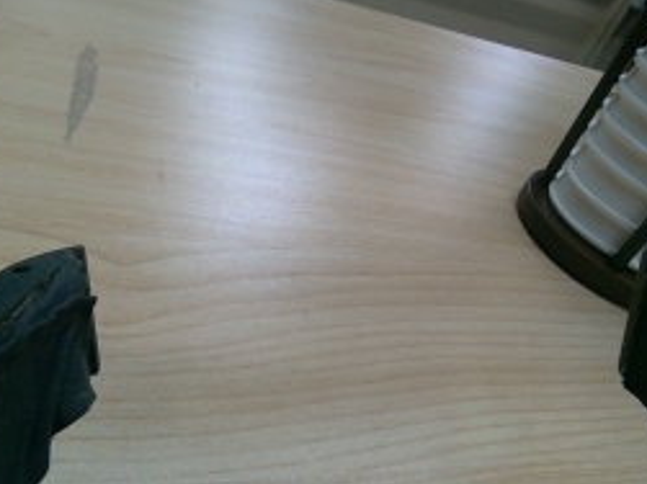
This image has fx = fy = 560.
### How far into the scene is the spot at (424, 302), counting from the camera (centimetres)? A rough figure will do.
21 centimetres

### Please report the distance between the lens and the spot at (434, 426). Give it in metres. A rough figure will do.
0.17 metres

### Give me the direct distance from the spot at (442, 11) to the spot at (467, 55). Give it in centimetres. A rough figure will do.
137 centimetres

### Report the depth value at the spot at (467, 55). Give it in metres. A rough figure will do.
0.50 metres

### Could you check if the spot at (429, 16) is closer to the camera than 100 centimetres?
no

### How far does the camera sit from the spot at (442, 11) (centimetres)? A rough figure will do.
174 centimetres

